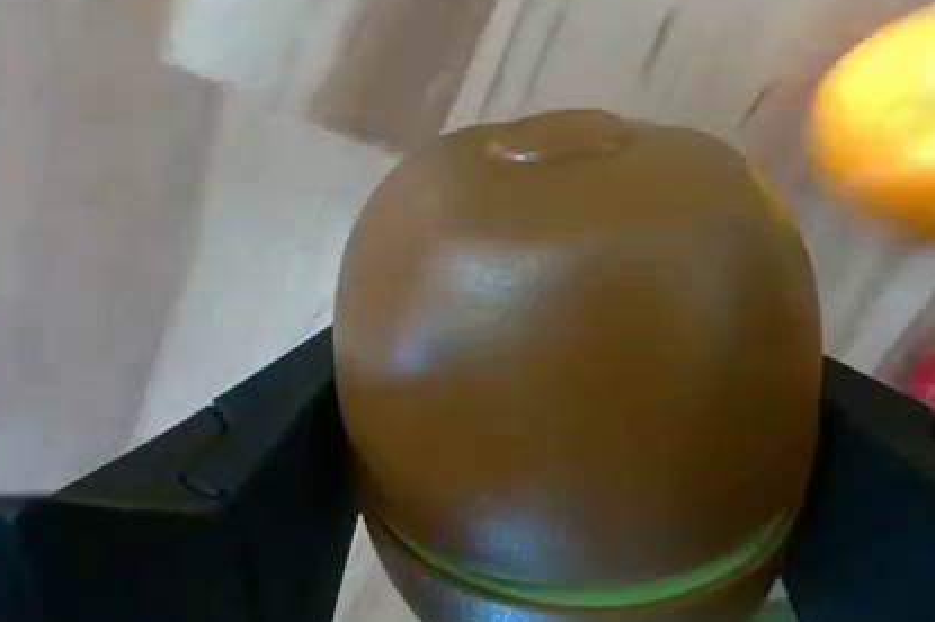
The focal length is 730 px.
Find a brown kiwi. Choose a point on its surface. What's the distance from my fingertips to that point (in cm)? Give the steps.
Where the fingertips would meet: pixel (548, 361), depth ≈ 11.0 cm
Brown kiwi: pixel (577, 352), depth ≈ 6.4 cm
Forward = object depth - fingertip depth = 6.4 - 11.0 = -4.6 cm
Right of the fingertips ≈ -0.2 cm
Down from the fingertips ≈ -0.9 cm
Straight-line distance = √(forward² + right² + down²) = √((-4.6)² + (-0.2)² + (-0.9)²) = 4.7 cm
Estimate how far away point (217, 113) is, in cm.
11.8
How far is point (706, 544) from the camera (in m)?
0.069
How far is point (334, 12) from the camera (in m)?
0.111
